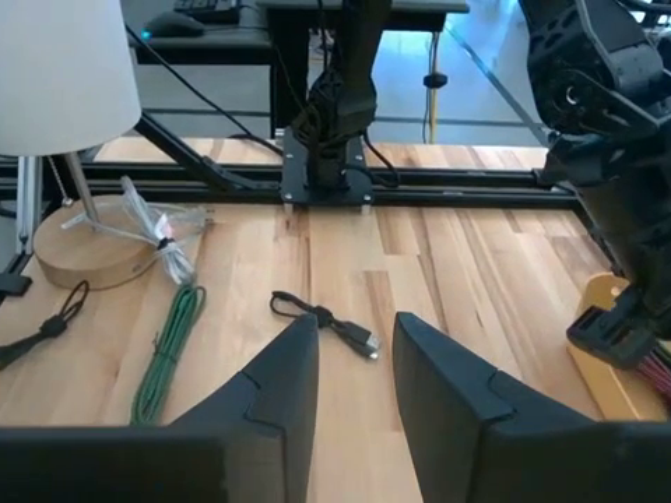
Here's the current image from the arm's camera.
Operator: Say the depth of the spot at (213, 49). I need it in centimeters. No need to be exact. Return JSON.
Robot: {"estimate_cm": 97}
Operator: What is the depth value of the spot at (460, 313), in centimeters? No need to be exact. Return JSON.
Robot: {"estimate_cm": 51}
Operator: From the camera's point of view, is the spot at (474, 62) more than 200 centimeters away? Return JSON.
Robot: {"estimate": true}
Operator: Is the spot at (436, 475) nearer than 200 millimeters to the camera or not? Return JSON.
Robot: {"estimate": true}
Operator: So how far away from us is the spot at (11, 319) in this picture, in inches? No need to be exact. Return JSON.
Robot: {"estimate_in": 18}
